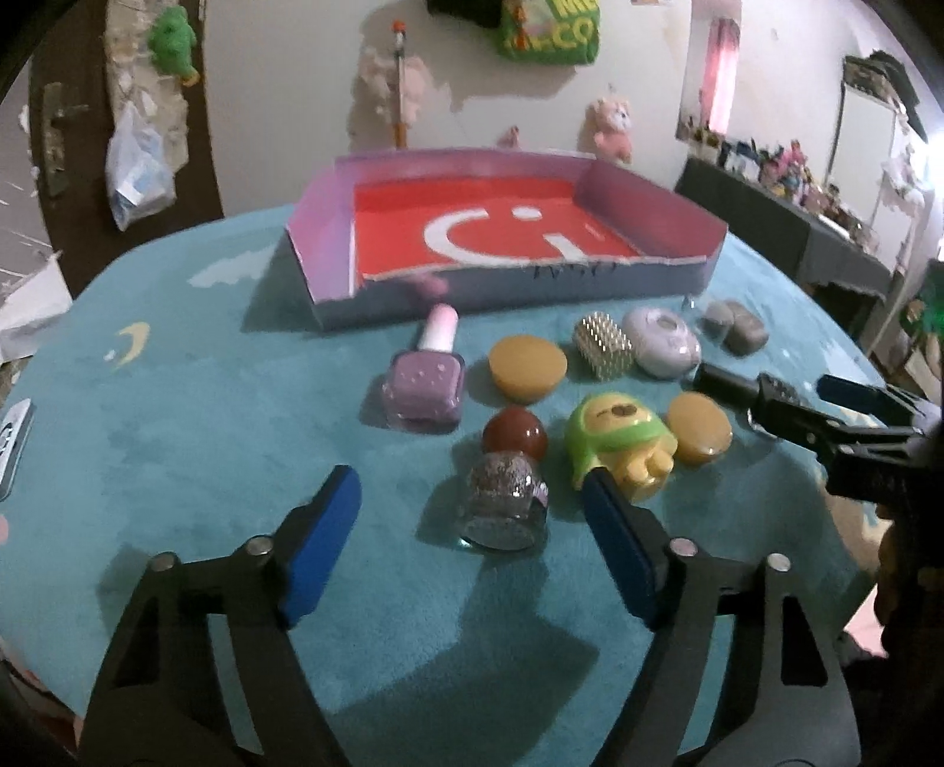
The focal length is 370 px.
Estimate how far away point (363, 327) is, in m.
0.21
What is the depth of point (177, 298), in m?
0.24
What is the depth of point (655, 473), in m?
0.12
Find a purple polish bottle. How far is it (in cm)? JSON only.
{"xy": [424, 382], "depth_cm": 15.6}
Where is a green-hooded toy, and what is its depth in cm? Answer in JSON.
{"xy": [614, 432], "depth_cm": 12.3}
